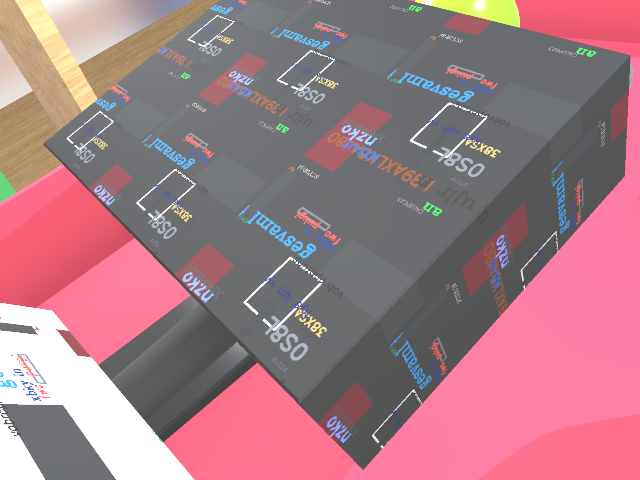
How far does the camera sit from the box at (x=355, y=184)? Report lengths in centimeters.
around 20.7 cm
what is distance of point (x=426, y=130) to the camera
Report lengths in centimeters.
around 21.0 cm
farther from camera: point (x=275, y=240) or point (x=64, y=395)?
point (x=275, y=240)
Give me the range from the camera to point (x=519, y=350). Report lengths in centimeters.
around 26.4 cm
Determine whether point (x=611, y=176) is located at a distance greater than 10 cm from the camera. Yes or no?
yes
By how much does the camera's distance to point (x=480, y=379) exceed its distance to point (x=553, y=68)? Report lengths in centimeters.
around 5.2 cm
